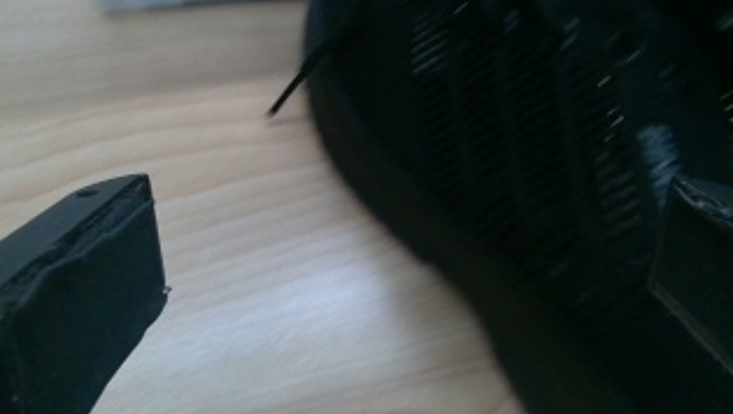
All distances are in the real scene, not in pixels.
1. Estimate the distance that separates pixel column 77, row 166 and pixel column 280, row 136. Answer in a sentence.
The 3D distance between pixel column 77, row 166 and pixel column 280, row 136 comes to 73 mm.
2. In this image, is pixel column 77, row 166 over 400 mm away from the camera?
no
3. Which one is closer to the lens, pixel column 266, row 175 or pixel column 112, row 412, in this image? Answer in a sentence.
Measured from the camera, the closer of pixel column 266, row 175 and pixel column 112, row 412 is pixel column 112, row 412.
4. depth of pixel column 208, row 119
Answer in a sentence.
Pixel column 208, row 119 has a depth from the camera of 200 mm.
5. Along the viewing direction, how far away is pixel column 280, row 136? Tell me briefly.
Pixel column 280, row 136 is at a depth of 203 mm.
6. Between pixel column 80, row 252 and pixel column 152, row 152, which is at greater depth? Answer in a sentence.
Between pixel column 80, row 252 and pixel column 152, row 152, the one lying at greater depth is pixel column 152, row 152.
